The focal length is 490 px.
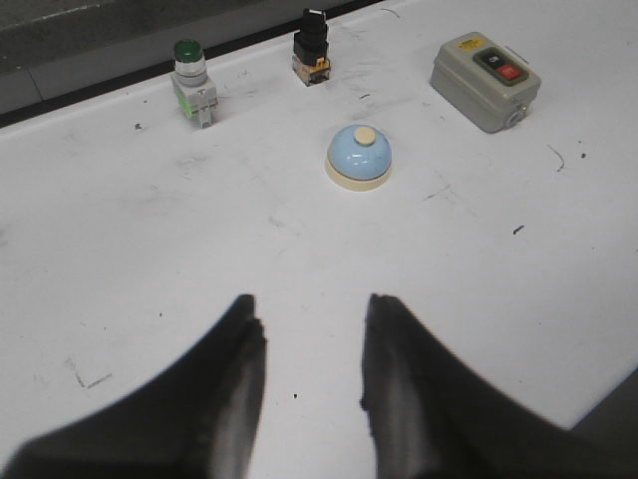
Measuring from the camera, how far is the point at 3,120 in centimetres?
47.0

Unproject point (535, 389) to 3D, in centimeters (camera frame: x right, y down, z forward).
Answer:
(15.7, 12.5, 35.8)

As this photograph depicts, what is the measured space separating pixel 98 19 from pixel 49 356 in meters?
0.29

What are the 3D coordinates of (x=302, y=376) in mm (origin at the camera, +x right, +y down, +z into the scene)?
(-12, 114, 352)

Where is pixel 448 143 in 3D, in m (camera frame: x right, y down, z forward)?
(0.130, -0.075, 0.498)

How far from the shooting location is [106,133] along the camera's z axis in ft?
1.54

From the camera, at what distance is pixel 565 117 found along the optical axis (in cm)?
53.2

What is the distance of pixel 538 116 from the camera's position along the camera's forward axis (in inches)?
20.87

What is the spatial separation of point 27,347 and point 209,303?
0.13 meters

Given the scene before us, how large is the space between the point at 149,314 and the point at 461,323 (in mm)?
240

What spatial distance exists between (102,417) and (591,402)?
381 millimetres

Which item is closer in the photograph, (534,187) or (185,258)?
(185,258)

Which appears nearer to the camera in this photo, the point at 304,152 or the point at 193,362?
the point at 193,362

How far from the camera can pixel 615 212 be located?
1.512ft

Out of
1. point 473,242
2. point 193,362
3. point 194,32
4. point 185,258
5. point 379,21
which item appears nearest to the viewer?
point 193,362

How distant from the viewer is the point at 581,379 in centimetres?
36.4

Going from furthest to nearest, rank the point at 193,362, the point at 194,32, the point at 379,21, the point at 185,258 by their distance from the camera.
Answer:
1. the point at 379,21
2. the point at 194,32
3. the point at 185,258
4. the point at 193,362

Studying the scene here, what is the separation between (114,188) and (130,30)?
0.15m

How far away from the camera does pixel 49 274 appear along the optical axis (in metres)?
0.38

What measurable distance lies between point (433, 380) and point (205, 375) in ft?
0.12

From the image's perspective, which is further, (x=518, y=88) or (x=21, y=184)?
(x=518, y=88)

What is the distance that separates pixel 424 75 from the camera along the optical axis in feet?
1.82

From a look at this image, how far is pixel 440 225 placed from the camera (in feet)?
1.44
